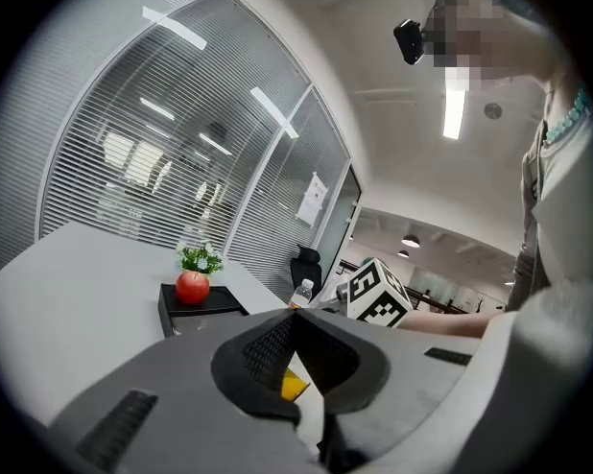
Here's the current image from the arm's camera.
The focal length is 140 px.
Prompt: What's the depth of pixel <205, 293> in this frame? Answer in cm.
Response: 30.0 cm

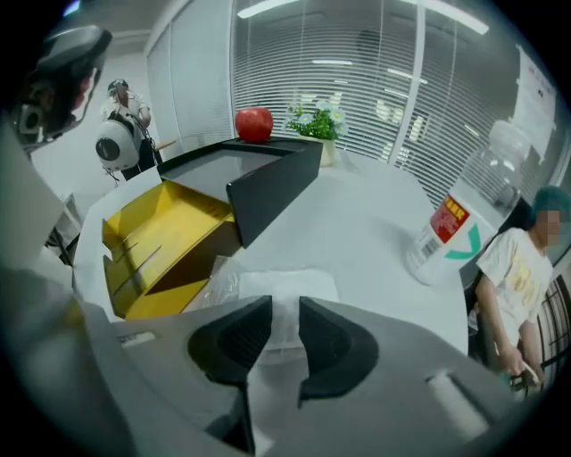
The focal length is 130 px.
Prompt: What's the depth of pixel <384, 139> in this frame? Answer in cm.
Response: 49.5 cm

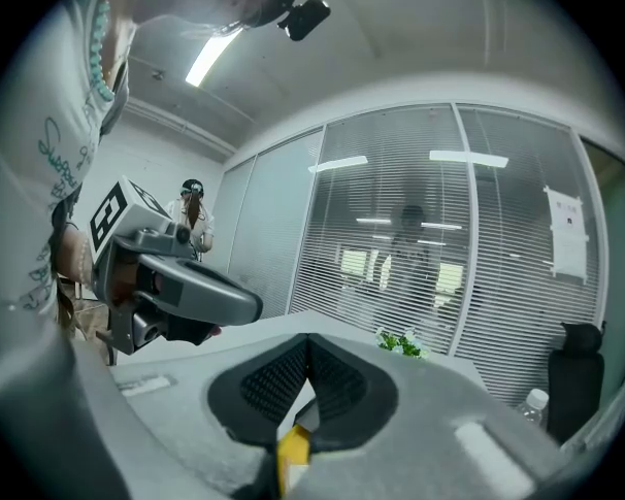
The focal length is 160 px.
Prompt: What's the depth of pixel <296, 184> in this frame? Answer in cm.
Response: 137.0 cm

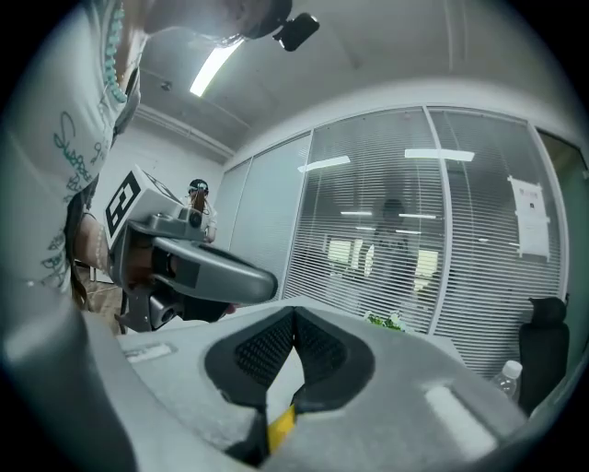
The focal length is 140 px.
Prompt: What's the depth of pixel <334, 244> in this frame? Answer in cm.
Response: 98.2 cm

